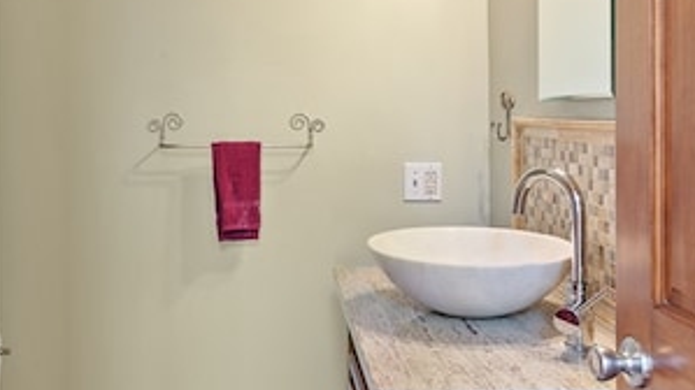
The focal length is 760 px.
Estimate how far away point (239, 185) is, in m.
2.29
